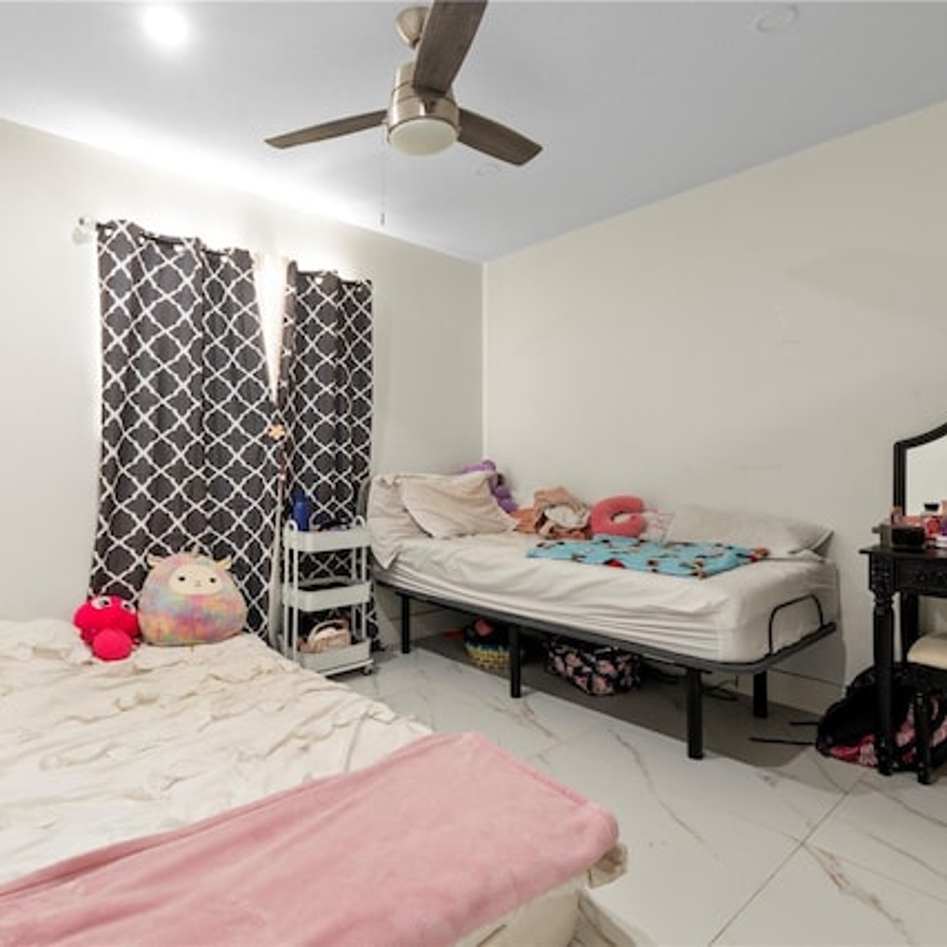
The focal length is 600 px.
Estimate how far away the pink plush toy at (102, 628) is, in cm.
252.9
